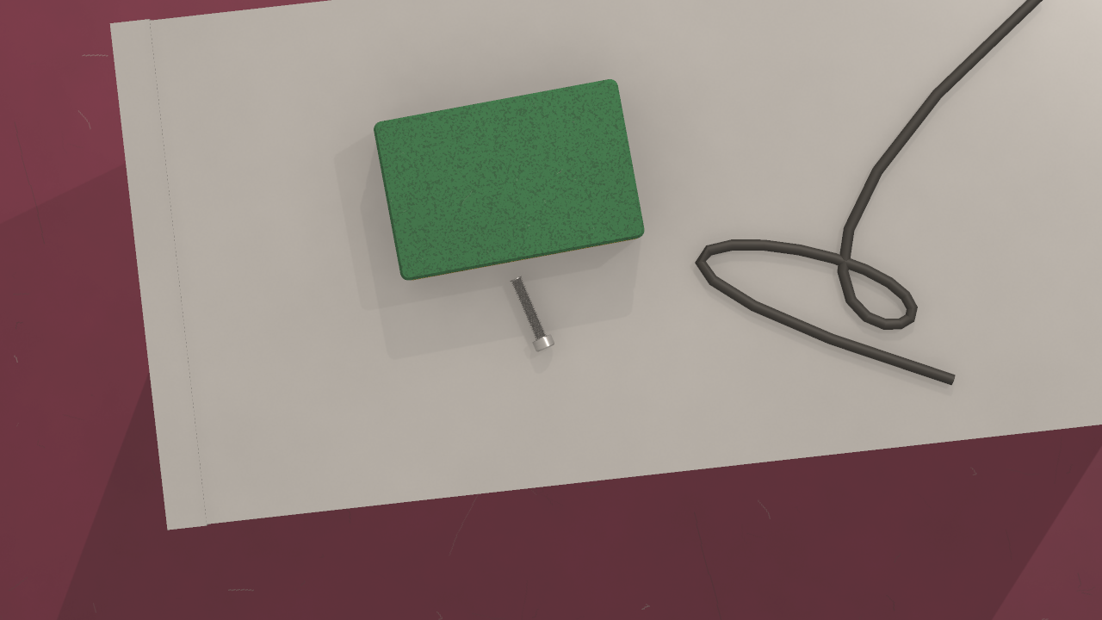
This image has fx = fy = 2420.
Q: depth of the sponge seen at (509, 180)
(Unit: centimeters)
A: 89.9
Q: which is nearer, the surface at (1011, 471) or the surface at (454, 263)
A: surface at (454, 263)
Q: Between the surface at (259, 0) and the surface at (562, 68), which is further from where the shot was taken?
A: surface at (259, 0)
